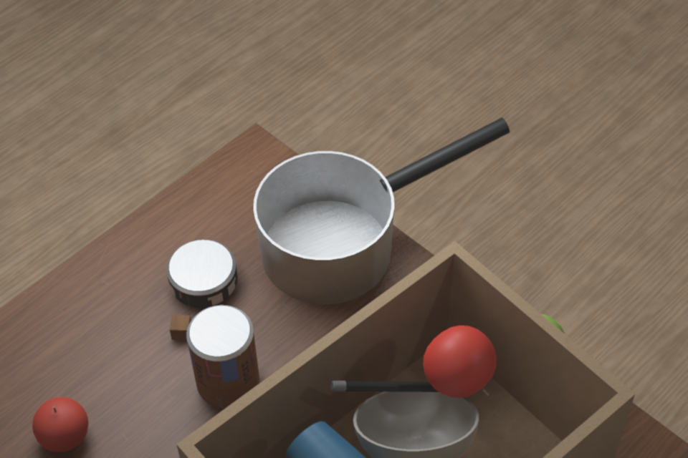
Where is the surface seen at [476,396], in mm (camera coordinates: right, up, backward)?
(153, -195, -1455)

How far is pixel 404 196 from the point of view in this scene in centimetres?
247.2

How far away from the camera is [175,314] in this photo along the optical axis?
1.54 metres

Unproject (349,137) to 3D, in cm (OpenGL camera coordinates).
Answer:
(1.1, 18.7, -257.1)

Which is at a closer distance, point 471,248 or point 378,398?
point 378,398

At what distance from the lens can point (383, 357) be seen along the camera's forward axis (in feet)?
4.64

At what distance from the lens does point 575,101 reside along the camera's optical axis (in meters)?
2.62

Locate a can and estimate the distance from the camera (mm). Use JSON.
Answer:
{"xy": [223, 354], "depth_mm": 1370}

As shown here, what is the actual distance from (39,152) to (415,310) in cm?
137.7

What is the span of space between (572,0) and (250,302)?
154.2 cm

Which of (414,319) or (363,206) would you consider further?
(363,206)

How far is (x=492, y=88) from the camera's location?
2.65 meters

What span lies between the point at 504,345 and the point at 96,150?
54.17 inches

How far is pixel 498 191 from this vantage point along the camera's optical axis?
8.126 feet

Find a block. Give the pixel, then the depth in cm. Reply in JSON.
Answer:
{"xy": [179, 326], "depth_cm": 149.9}

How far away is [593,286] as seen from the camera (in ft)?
7.65

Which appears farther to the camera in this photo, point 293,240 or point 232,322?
point 293,240

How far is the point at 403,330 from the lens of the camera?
1409 millimetres

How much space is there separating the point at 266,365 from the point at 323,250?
179 millimetres
